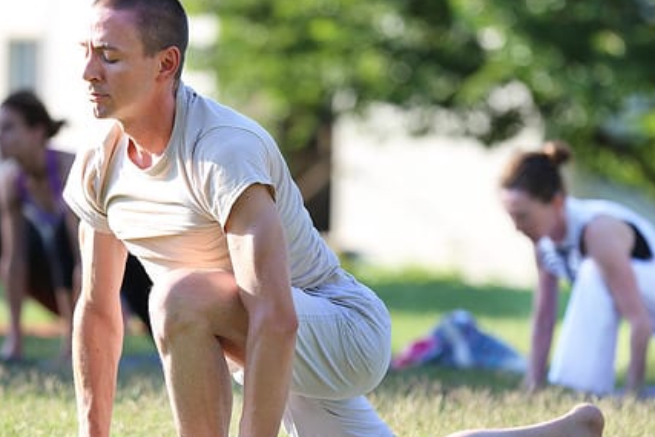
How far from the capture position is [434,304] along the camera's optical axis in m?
33.9

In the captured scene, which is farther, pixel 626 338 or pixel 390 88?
pixel 390 88

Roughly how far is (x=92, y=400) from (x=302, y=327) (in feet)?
2.52

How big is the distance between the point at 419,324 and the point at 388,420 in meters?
15.2

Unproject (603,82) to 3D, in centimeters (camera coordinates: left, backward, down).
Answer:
(-249, -3117, -123)

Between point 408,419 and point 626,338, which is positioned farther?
point 626,338

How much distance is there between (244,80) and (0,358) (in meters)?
19.9

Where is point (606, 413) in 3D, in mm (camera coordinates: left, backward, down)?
(-1144, -14128, 798)

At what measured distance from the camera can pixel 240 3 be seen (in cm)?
3948

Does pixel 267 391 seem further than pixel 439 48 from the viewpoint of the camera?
No

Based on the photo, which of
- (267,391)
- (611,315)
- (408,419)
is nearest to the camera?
(267,391)

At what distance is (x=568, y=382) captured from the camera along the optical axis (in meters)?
17.5

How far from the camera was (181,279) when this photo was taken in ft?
31.0

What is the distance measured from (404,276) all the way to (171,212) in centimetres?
3284

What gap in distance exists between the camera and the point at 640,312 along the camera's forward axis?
16.7 metres

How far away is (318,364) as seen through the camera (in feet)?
32.2

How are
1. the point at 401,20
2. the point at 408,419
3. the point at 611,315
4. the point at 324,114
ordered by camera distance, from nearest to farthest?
the point at 408,419 < the point at 611,315 < the point at 401,20 < the point at 324,114

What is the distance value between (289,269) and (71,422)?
4.33 metres

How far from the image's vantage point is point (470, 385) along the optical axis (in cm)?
1740

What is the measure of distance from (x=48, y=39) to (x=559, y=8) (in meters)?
16.2

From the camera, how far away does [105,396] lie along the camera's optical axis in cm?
1019

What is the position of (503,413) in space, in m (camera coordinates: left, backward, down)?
(-0.73, -14.21, 0.80)

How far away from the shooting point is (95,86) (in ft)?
30.9
